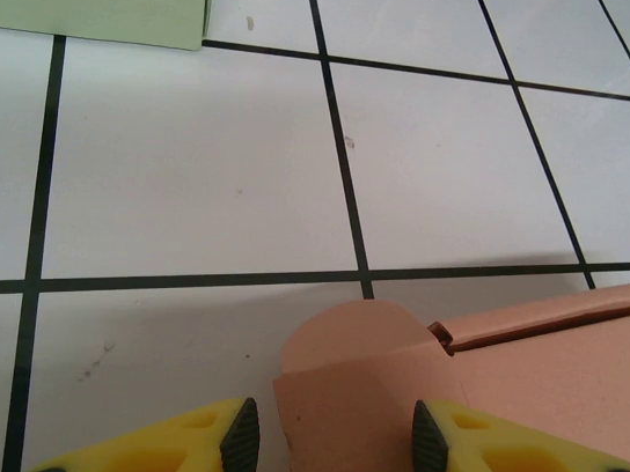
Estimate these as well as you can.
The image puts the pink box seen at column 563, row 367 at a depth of 11.0 centimeters.
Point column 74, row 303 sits 12.8 centimeters from the camera.
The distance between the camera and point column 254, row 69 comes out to 18.5 centimeters.
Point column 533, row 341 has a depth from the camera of 11.1 centimeters.
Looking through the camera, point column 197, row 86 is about 17.4 centimeters away.
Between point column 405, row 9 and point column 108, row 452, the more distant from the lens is point column 405, row 9.
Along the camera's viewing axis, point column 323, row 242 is 15.8 centimeters out.
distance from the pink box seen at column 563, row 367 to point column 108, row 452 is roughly 10.2 centimeters
